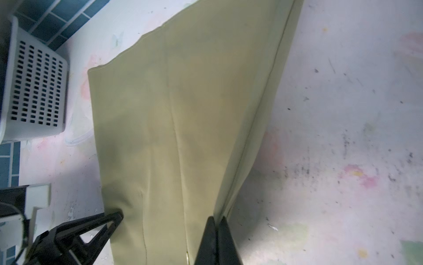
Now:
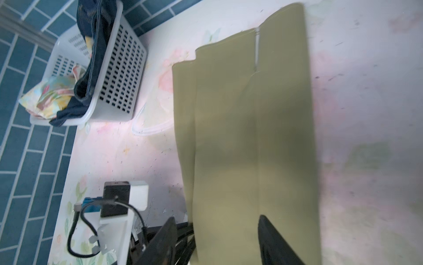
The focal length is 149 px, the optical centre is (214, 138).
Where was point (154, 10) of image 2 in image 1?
[68, 17]
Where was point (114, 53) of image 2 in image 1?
[19, 71]
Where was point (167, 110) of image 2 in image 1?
[90, 118]
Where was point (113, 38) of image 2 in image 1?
[12, 56]
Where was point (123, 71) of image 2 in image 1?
[38, 86]
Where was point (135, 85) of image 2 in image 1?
[58, 98]
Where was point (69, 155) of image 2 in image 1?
[17, 175]
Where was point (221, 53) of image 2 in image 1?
[125, 57]
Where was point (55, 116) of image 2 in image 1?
out of view
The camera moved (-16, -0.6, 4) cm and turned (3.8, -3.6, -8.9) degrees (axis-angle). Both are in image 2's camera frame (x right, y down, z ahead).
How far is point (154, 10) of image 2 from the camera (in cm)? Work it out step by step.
Same point in image 1: (68, 17)
Lens distortion: small, but non-square pixels can throw off triangulation
Depth: about 42.3 cm
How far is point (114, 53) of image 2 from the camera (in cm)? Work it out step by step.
Same point in image 1: (19, 71)
Lens distortion: small, but non-square pixels can throw off triangulation
Depth: about 31.7 cm
